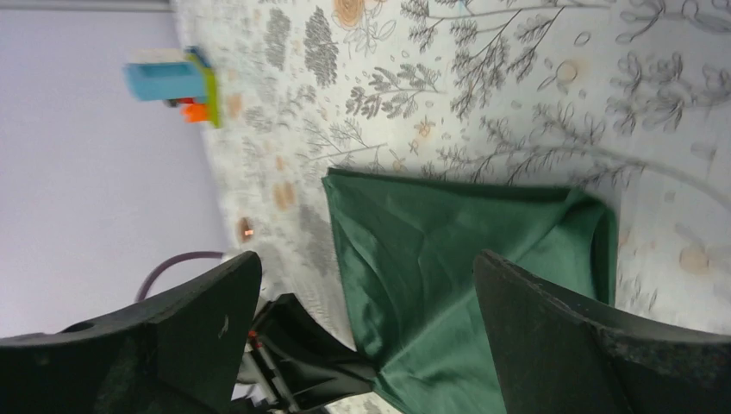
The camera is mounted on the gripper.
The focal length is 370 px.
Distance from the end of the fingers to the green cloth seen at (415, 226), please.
About 12.5 cm.
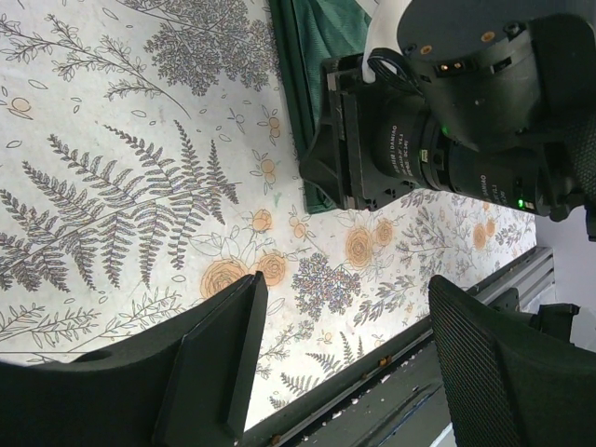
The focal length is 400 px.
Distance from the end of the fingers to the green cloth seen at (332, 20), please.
About 30.1 cm.
